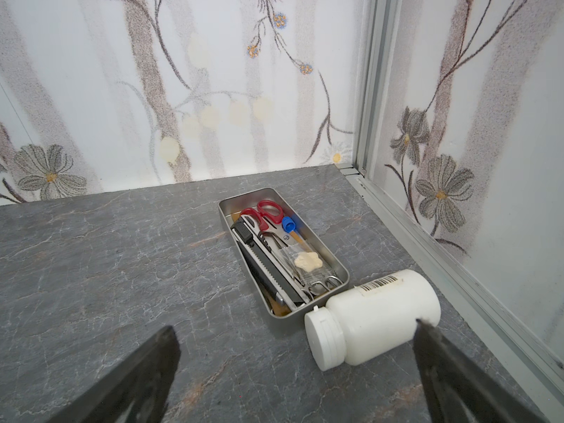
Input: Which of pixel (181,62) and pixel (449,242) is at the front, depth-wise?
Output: Pixel (449,242).
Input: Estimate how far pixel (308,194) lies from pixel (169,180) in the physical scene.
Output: 0.286 m.
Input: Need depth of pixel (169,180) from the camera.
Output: 0.493 m.
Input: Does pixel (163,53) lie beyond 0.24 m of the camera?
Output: Yes.
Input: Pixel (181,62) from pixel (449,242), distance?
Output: 0.506 m.
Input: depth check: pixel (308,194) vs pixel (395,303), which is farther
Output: Pixel (308,194).
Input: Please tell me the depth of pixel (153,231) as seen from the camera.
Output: 0.350 m.
